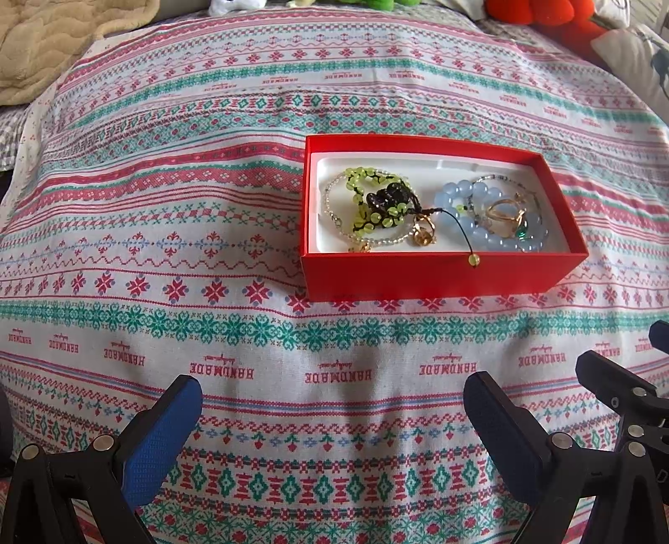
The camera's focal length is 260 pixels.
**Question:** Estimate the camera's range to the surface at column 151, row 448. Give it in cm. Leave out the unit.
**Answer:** 6.1

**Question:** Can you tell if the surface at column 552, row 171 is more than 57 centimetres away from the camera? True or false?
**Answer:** false

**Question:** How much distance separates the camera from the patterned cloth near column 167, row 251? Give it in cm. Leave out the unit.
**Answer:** 19.1

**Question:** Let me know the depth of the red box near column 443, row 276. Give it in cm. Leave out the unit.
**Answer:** 16.9

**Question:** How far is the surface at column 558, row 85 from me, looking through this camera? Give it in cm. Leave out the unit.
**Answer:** 29.8

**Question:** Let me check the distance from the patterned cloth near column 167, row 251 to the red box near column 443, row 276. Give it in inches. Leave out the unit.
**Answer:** 7.2

